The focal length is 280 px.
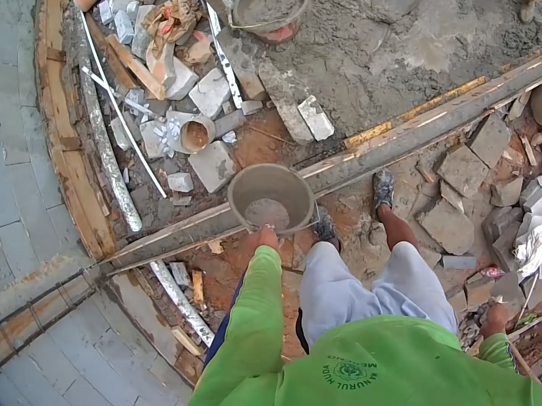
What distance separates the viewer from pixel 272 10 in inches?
34.85

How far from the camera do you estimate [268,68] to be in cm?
105.7

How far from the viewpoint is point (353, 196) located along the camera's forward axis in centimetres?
126.3

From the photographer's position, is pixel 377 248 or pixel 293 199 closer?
pixel 293 199

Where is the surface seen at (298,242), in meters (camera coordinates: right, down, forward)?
(0.133, 0.198, 1.385)

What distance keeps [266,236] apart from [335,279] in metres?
0.211

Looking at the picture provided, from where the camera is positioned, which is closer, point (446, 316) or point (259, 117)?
point (446, 316)

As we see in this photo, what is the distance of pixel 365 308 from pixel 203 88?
1.170 meters

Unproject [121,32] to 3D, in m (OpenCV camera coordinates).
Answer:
(-0.959, -0.906, 1.254)

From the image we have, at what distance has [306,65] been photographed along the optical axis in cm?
107.7

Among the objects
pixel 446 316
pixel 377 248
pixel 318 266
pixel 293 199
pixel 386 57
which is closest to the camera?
pixel 446 316

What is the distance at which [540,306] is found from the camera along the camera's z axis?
1.319 metres

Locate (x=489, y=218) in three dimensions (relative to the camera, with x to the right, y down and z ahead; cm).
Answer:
(115.4, 15.2, 117.4)

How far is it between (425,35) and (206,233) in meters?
1.419

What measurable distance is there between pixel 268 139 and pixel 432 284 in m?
0.955

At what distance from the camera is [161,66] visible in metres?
1.189

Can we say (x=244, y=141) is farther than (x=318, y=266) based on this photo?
Yes

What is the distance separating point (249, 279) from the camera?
0.539 m

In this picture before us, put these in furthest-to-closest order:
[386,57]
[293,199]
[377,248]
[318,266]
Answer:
[377,248] > [386,57] > [293,199] > [318,266]

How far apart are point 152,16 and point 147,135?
664 millimetres

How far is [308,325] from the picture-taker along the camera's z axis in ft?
2.103

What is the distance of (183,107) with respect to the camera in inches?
54.48

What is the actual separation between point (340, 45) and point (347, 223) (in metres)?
0.854
